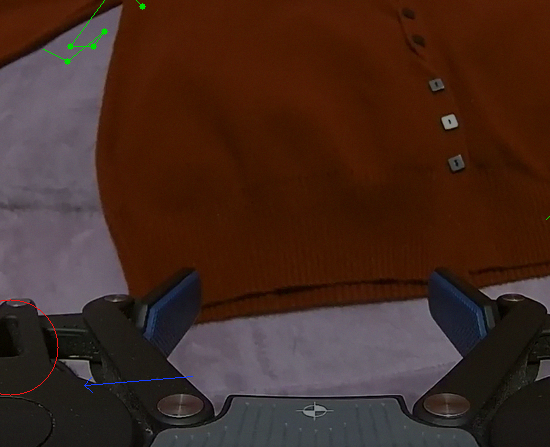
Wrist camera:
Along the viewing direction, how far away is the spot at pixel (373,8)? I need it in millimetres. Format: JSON {"answer_mm": 317}
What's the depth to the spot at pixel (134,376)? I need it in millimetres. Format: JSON {"answer_mm": 73}
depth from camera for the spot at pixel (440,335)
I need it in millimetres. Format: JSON {"answer_mm": 244}
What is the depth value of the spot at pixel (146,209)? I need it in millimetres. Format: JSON {"answer_mm": 285}
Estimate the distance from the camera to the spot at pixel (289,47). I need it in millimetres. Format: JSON {"answer_mm": 306}
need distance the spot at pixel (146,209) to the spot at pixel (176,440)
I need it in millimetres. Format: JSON {"answer_mm": 240}
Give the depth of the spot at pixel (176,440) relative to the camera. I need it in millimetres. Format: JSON {"answer_mm": 59}
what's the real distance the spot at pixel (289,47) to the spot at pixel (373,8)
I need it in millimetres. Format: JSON {"answer_mm": 79}
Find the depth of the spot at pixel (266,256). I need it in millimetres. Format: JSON {"answer_mm": 267}
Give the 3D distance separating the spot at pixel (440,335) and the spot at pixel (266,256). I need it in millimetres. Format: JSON {"answer_mm": 113}
